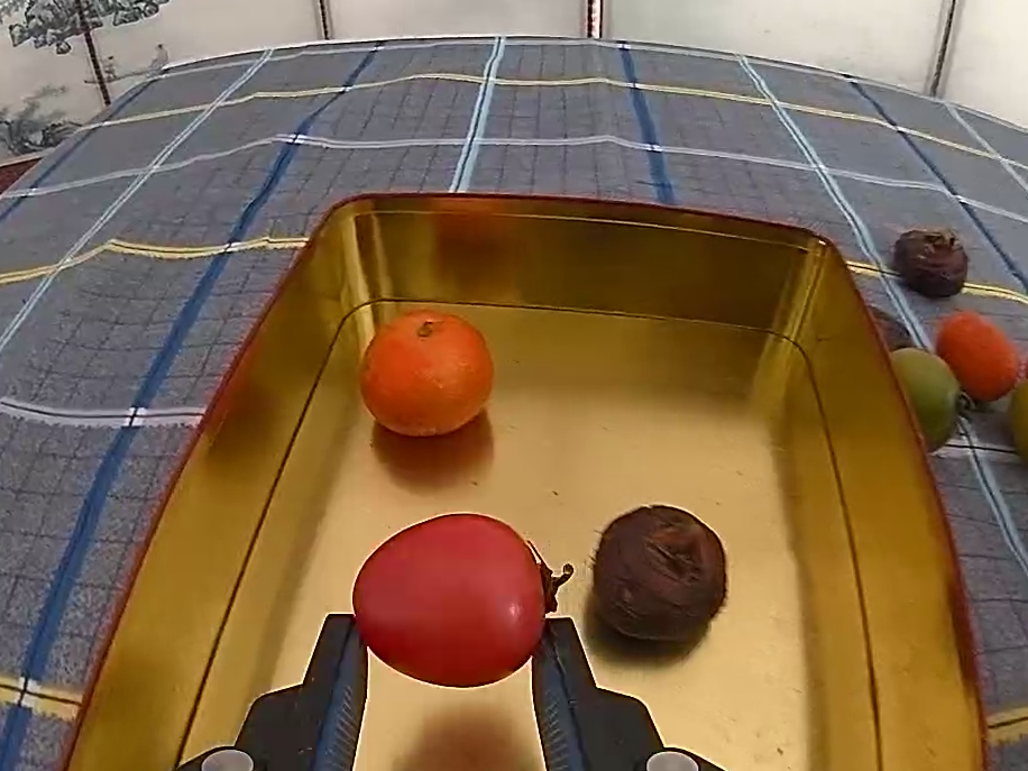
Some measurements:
Query: Once the picture is given a quarter turn to the left, is the brown fruit at x=659, y=590 positioned higher or lower than the orange at x=424, y=374?
Result: higher
Query: Which direction, as seen by the camera, would carry the brown fruit at x=659, y=590 toward the red tomato at x=450, y=599 rather than away from it: right or left?
Result: left
Query: Scrolling through this picture from its upper end, which of the orange at x=424, y=374 or the brown fruit at x=659, y=590 do you come across first?
Result: the orange
Query: A curtain is lowered over the photo from its top edge. Which of the brown fruit at x=659, y=590 or the orange at x=424, y=374 gets covered first?
Result: the orange
